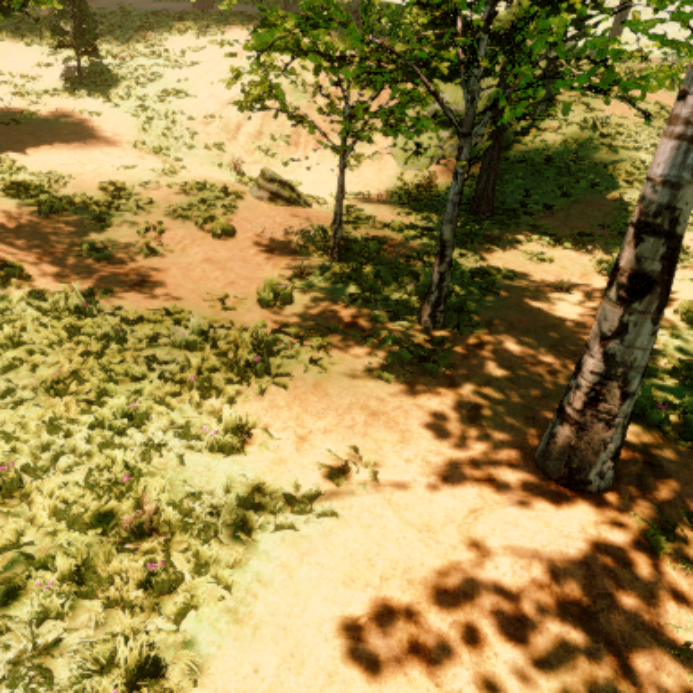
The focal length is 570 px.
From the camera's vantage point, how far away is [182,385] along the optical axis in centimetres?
753

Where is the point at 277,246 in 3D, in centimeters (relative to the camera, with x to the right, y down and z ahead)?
(-163, -231, 1299)

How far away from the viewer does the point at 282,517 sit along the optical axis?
5641 millimetres

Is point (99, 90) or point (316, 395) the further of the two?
point (99, 90)

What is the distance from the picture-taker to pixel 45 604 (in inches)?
171

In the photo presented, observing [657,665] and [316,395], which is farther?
[316,395]

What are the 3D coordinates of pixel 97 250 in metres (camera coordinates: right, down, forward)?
(-5.22, -2.02, 11.47)

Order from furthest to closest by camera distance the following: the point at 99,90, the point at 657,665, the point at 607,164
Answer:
the point at 99,90, the point at 607,164, the point at 657,665

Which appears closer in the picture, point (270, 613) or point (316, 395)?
point (270, 613)

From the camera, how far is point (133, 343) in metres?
8.57

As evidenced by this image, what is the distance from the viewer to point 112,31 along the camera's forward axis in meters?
24.2

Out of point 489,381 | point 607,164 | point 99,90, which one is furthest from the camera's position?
point 99,90

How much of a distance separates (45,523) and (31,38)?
26036mm

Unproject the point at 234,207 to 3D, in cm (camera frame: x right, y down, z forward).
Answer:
(-287, -353, 1412)

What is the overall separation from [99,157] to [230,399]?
11991 millimetres

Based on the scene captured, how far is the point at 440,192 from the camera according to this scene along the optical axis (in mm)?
18962

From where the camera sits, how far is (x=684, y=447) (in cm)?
793

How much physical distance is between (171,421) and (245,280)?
494 cm

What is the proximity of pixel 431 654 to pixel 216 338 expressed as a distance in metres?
5.67

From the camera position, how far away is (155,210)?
44.1 feet

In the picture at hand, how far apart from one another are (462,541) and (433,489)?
2.34 feet

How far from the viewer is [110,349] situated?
821 cm

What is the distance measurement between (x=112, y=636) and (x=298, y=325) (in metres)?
6.05
